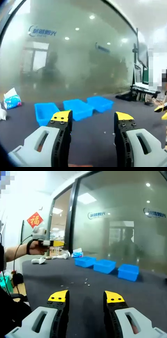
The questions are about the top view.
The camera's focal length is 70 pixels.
[request] Who is nearer to the camera, the spot at pixel x=76, y=103 or the spot at pixel x=67, y=70? Reply in plain English.
[reply] The spot at pixel x=76, y=103 is the nearer one.
[request] What distance is the spot at pixel x=94, y=103 from the camera at? Round it. Reply in plain English.
[reply] Roughly 47 cm.
[request] Camera distance of the spot at pixel x=68, y=105? Round it. Reply in plain English.
[reply] I'd say 42 cm.
